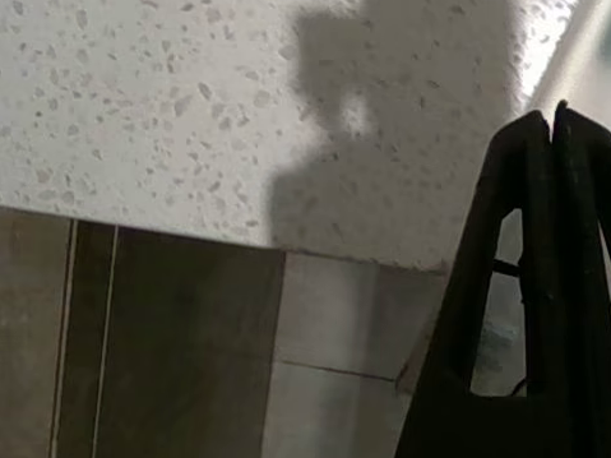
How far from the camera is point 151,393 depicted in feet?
2.415

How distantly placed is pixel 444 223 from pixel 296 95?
0.064 m

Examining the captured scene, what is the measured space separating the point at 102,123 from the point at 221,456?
2.474ft

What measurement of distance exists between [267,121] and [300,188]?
0.079ft

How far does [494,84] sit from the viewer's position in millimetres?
256

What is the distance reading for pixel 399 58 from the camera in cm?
26.3

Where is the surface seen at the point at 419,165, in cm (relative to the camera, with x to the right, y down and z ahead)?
(3.7, -2.1, 26.7)

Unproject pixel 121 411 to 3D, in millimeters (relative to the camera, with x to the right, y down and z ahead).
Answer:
(-134, 138, 686)

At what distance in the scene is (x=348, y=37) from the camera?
0.875 ft

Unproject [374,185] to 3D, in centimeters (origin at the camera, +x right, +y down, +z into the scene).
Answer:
(2.3, -1.4, 27.2)

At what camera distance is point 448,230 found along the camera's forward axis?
26.9 centimetres

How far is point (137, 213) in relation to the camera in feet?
0.967

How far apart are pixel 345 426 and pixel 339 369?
0.086 m

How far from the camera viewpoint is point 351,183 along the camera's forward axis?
0.898 feet

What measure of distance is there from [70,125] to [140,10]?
0.045 metres

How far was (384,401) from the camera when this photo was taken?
45.12 inches

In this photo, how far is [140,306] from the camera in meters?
0.681

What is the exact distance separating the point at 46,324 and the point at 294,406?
0.635 meters
